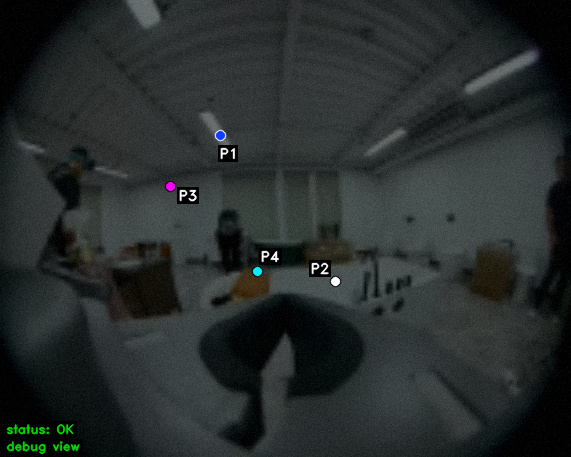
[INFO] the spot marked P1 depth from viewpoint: 6.1 ft
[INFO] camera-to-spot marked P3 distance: 10.9 ft
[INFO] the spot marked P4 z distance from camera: 9.6 ft
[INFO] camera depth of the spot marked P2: 4.5 ft
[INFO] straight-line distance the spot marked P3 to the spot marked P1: 9.5 ft
